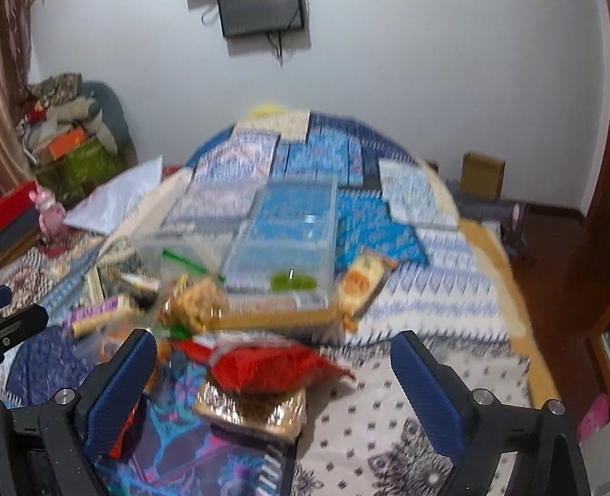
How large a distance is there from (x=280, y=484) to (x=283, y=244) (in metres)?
0.217

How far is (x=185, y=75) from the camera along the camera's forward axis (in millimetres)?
1316

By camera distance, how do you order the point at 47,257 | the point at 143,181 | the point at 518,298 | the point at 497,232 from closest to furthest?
the point at 518,298 < the point at 47,257 < the point at 143,181 < the point at 497,232

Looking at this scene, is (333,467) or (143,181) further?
(143,181)

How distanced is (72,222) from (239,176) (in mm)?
733

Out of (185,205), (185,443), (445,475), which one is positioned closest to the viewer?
(445,475)

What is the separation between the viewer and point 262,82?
4.367ft

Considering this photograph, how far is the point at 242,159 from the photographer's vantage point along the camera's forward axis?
2.066 ft

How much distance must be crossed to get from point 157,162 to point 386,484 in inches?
45.21

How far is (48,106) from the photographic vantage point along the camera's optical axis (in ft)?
3.914

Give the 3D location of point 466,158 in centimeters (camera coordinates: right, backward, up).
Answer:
(73.8, -117.4, 40.2)

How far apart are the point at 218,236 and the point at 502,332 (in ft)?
1.322

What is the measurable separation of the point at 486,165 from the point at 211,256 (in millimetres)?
1278

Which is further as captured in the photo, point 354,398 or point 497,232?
point 497,232

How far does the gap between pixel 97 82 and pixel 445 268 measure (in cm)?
199.4

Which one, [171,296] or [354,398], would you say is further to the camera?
[171,296]

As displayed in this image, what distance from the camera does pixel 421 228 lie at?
43.5 cm

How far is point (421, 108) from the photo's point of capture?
1308mm

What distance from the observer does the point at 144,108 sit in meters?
1.436

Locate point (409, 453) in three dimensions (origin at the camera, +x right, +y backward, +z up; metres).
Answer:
(0.082, -0.173, -0.150)

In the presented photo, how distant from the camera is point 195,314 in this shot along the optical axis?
0.244 meters

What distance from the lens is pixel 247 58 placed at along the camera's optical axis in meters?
1.252

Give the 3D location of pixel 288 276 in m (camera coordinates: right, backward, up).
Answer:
(-0.017, -0.309, -0.029)
